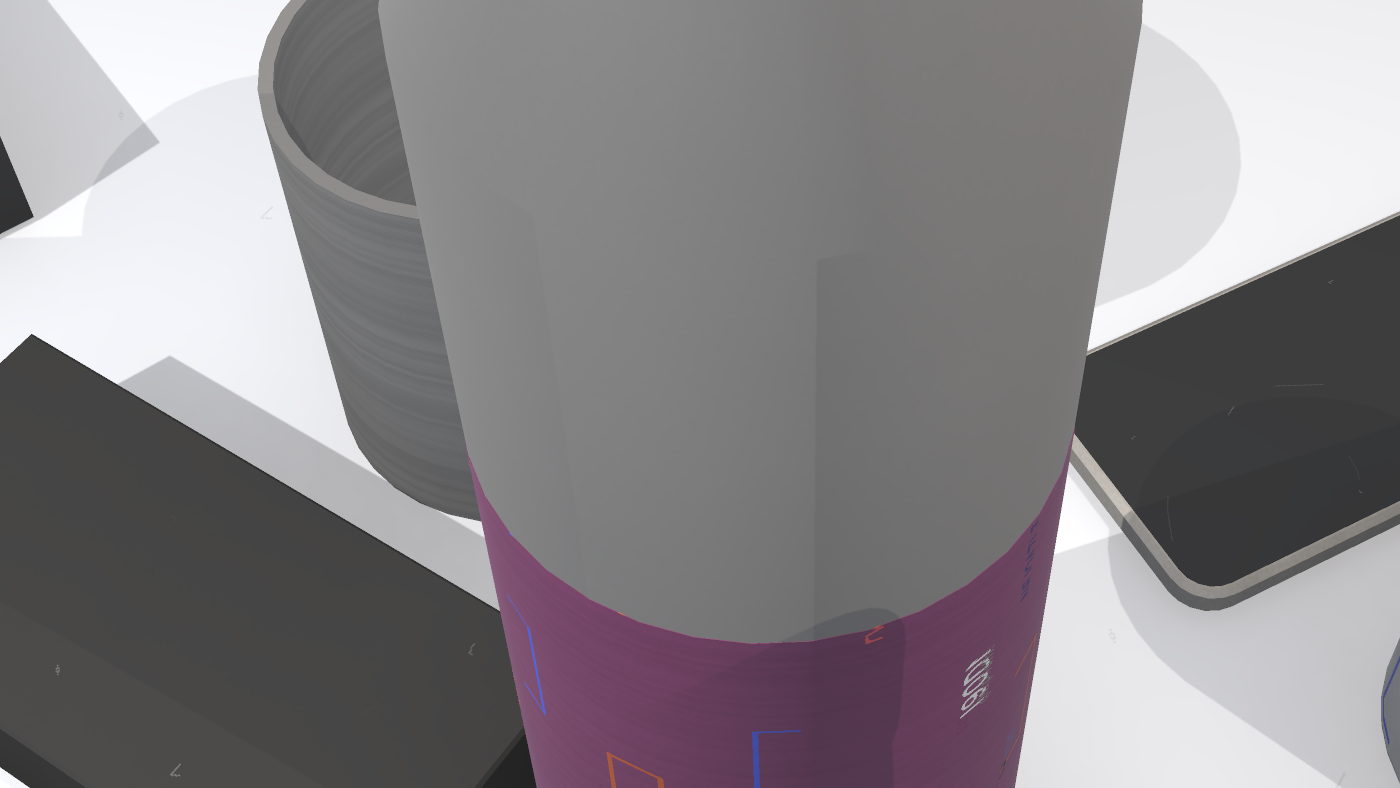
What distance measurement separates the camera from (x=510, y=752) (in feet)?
1.396

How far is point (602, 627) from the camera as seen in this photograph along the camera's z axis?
302 mm

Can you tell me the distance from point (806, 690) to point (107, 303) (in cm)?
28.6

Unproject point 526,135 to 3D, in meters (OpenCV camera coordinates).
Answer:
(-0.018, -0.027, 0.233)

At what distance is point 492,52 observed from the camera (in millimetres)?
233

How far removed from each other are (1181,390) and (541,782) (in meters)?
0.191

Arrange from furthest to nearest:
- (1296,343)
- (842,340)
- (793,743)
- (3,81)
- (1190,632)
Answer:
(3,81)
(1296,343)
(1190,632)
(793,743)
(842,340)

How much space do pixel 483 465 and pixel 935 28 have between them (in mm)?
103

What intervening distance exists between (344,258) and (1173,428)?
0.186m

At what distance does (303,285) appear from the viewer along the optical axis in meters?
0.535

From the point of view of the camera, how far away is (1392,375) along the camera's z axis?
497 mm

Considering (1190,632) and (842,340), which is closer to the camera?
(842,340)

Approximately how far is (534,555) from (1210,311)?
254mm

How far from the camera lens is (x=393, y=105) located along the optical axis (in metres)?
0.490

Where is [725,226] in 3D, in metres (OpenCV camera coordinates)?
(0.003, -0.017, 0.229)

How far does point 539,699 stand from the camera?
34.3 centimetres

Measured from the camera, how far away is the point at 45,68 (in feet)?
1.913

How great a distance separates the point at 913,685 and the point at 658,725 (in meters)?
0.037

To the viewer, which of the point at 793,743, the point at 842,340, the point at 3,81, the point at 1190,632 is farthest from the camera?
the point at 3,81

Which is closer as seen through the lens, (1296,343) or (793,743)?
(793,743)

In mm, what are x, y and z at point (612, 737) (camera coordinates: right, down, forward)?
(-13, 51, 328)

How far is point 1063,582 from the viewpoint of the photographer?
0.477m
